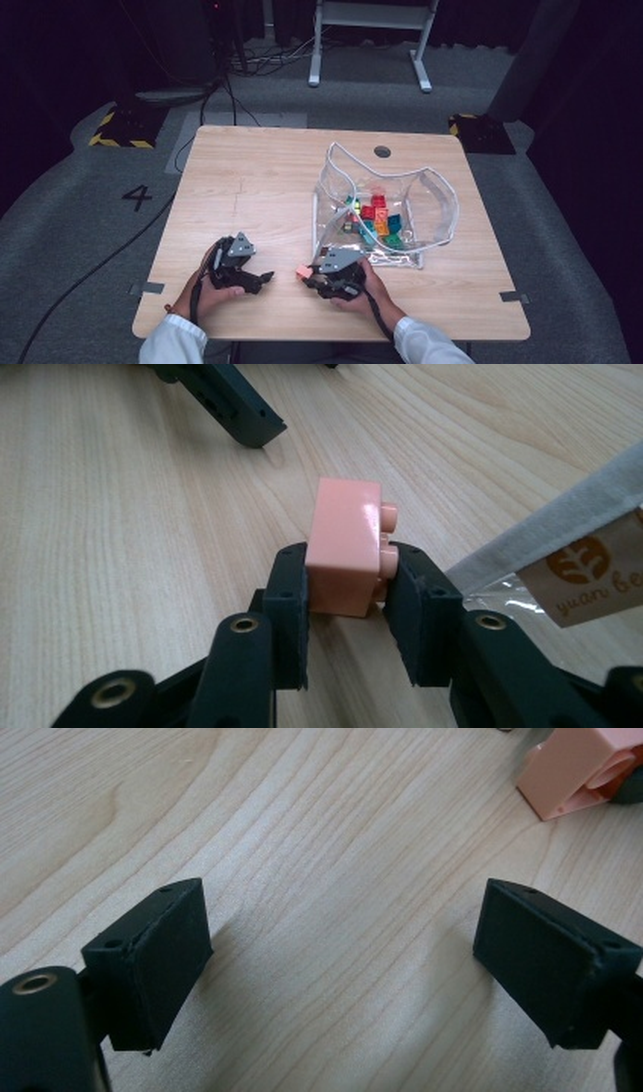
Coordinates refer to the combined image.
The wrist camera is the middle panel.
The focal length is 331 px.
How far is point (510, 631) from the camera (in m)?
0.064
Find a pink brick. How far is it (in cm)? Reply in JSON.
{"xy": [347, 542], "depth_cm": 8.4}
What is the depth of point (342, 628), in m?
0.103
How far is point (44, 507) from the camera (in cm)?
13.3
